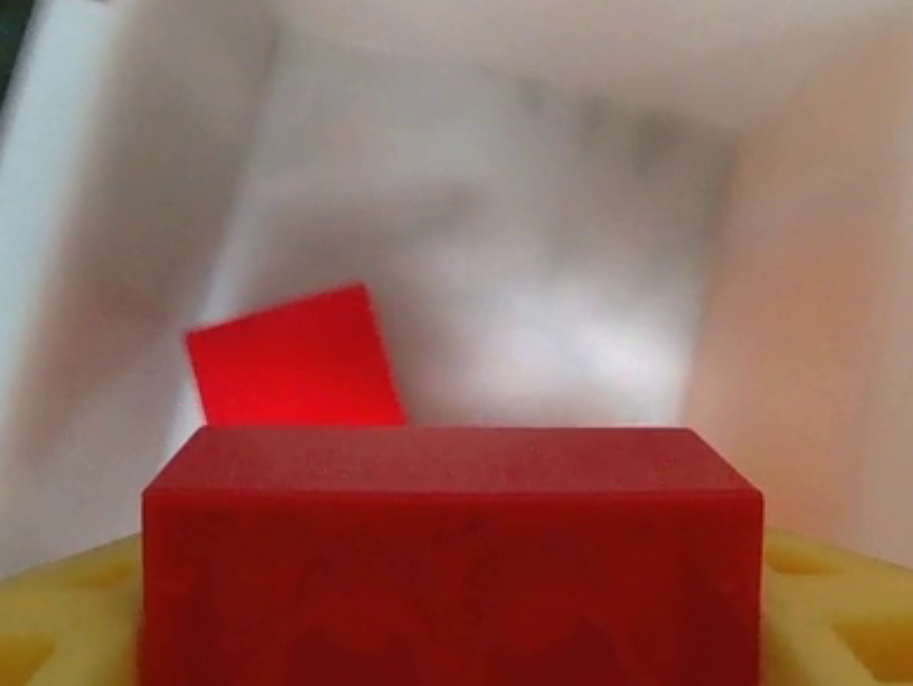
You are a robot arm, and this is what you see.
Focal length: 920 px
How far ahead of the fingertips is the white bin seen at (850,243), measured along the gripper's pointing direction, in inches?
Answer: 1.8 in
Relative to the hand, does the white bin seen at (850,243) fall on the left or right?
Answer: right
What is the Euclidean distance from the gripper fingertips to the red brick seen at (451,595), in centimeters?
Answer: 2.9 cm
